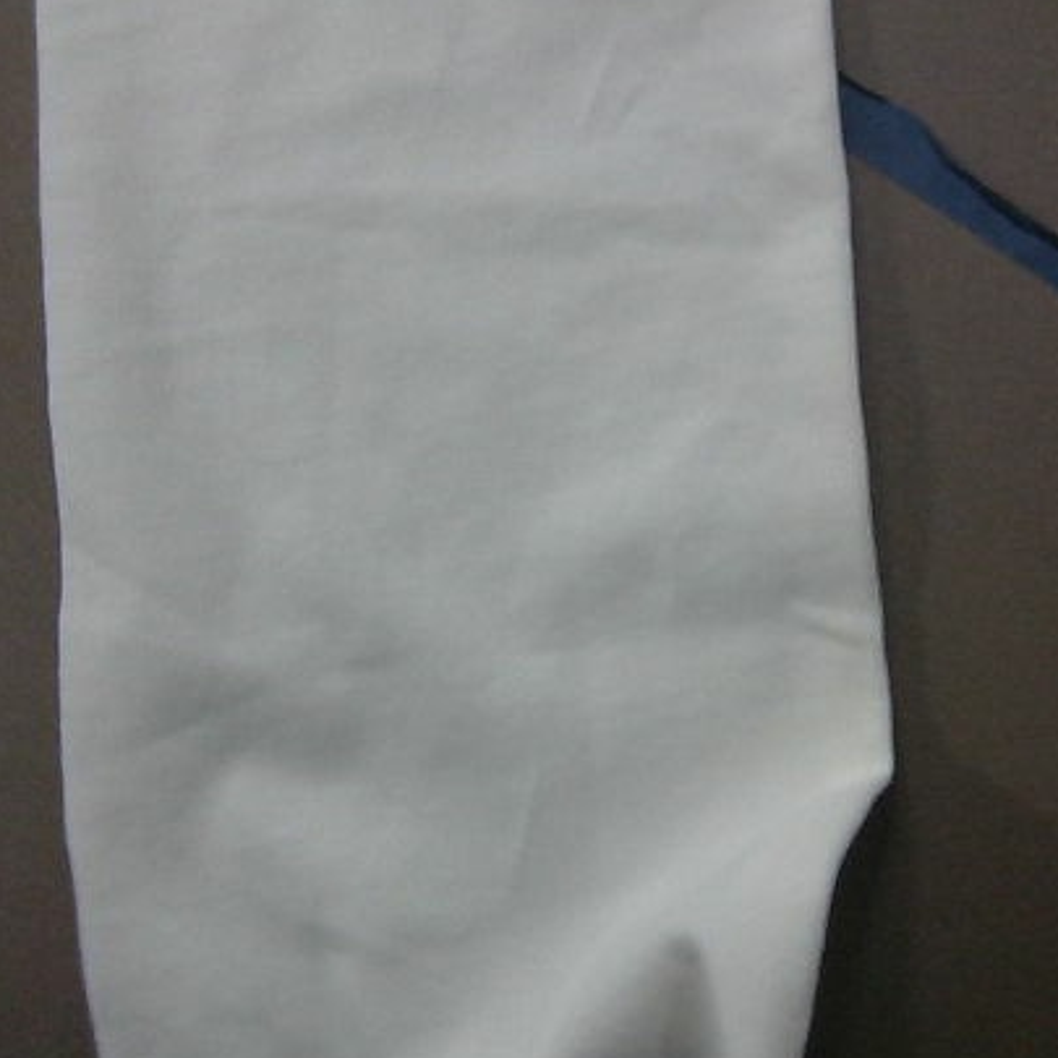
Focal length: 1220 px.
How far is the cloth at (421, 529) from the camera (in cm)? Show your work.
True size ~ 13.0 cm
Opposite edges: (63, 543), (864, 512)
Apparent size = sqrt((864 - 63)**2 + (543 - 512)**2) = 802 px
Depth = focal length * true size / apparent size = 1220 * 13.0 / 802 = 19.8 cm
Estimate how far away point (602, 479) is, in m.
0.188
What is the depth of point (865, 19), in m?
0.194
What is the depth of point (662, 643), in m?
0.184
